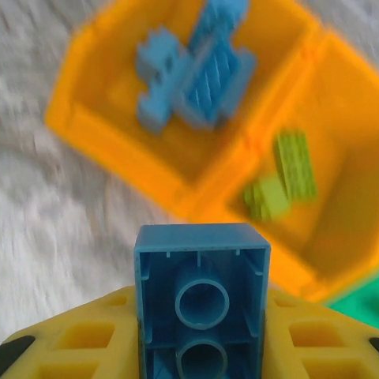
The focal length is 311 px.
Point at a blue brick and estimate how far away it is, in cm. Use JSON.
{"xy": [201, 277], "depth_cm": 7.1}
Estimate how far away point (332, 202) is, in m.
0.287
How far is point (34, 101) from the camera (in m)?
0.239
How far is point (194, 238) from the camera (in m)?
0.074
